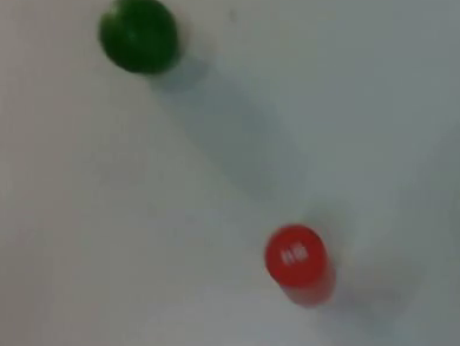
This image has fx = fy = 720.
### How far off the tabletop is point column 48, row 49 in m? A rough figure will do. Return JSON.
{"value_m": 0.00}

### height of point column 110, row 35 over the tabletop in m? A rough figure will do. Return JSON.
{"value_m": 0.04}

